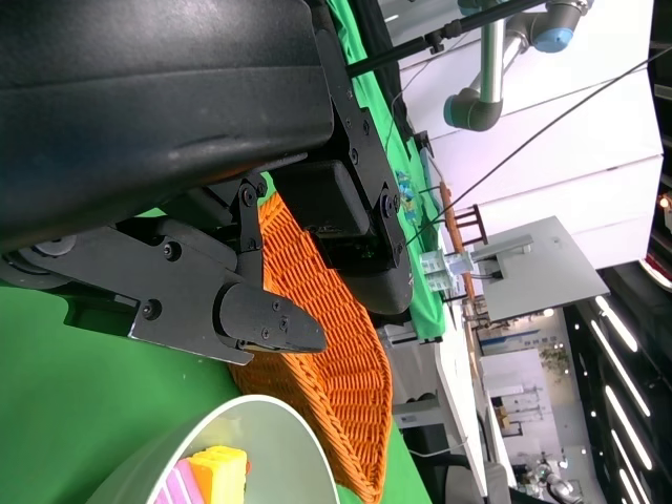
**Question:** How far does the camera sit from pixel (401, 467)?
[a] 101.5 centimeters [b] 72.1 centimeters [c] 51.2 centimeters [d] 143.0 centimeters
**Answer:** b

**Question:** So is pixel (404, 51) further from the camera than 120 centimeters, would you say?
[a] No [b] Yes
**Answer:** a

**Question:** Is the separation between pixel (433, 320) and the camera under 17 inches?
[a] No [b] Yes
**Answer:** a

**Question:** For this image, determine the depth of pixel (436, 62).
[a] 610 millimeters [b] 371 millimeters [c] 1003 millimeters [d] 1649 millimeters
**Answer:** d

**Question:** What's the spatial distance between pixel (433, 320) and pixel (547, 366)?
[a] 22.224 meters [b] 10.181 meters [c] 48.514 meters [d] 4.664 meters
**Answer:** d

